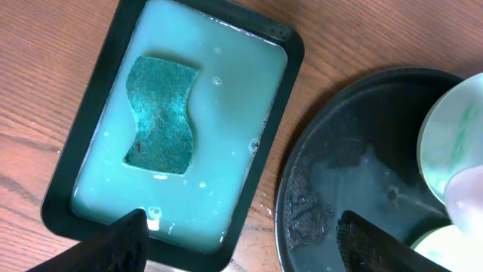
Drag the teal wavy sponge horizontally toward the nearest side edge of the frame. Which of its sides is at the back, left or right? right
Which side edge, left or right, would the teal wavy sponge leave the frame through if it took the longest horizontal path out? right
